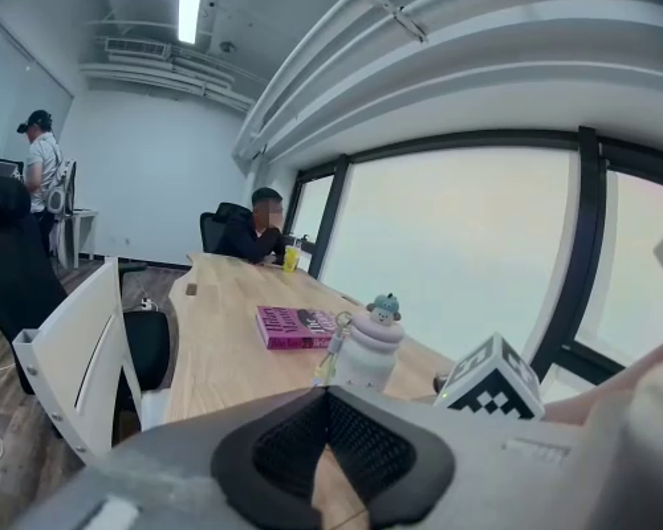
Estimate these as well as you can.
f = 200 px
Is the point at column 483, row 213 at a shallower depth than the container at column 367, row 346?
No.
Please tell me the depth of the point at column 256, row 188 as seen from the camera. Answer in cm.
271.7 cm.
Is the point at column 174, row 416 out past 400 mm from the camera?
No.
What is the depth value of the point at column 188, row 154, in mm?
2390 mm.
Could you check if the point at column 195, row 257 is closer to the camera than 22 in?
No.
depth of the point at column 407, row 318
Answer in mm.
1097 mm.
